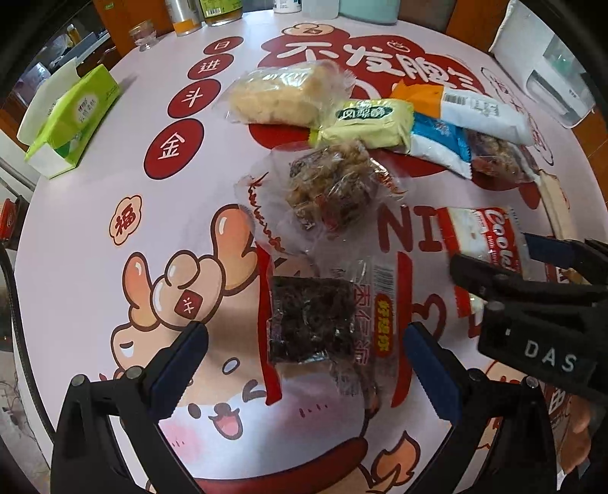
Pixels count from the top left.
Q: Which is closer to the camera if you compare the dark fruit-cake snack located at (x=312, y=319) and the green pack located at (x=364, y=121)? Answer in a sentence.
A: Comparing how far the dark fruit-cake snack located at (x=312, y=319) and the green pack located at (x=364, y=121) are from the camera, the nearer is the dark fruit-cake snack.
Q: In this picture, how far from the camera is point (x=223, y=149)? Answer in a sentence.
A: The distance between the lens and point (x=223, y=149) is 14.8cm.
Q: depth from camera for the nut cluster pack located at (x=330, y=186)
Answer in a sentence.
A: Seen from the camera, the nut cluster pack located at (x=330, y=186) lies at a depth of 10.8cm.
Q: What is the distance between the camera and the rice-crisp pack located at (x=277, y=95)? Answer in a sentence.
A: From the viewpoint of this photo, the rice-crisp pack located at (x=277, y=95) is 11.9cm away.
